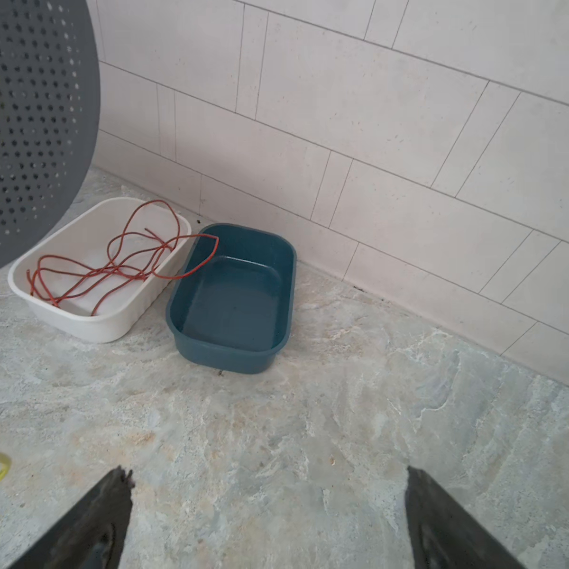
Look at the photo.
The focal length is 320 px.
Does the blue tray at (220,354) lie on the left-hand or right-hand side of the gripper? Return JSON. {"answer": "left"}
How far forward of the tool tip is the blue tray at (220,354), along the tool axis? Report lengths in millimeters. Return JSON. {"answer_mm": 267}
